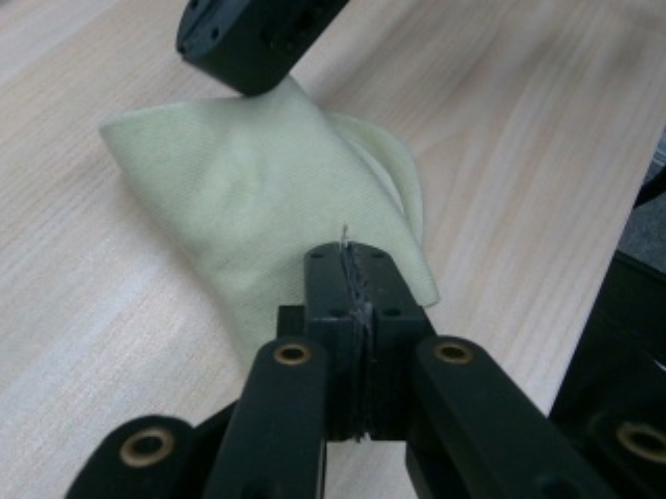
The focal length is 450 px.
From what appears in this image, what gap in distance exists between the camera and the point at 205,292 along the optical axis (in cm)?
12.3

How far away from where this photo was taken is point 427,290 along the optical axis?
0.106 metres

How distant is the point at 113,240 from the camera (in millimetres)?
124

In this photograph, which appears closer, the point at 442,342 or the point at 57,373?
the point at 442,342

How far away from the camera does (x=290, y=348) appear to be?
0.224 feet

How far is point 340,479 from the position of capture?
0.110 metres

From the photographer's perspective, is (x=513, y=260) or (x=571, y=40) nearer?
(x=513, y=260)

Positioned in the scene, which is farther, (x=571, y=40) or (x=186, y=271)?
(x=571, y=40)

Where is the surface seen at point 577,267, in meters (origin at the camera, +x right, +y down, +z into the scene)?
(0.077, 0.006, 0.146)

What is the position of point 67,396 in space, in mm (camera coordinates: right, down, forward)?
(-65, 36, 107)

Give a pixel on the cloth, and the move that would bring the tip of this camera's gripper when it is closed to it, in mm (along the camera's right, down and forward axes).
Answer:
[271,198], offset (-17, -19, -15)

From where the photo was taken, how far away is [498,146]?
0.161 metres

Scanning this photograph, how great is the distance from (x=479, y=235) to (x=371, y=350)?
3.30 inches

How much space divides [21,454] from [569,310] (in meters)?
0.151

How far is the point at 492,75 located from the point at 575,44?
4.5cm

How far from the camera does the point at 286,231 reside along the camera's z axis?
9.8 centimetres

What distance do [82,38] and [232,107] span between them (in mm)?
89

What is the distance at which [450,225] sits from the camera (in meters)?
0.145
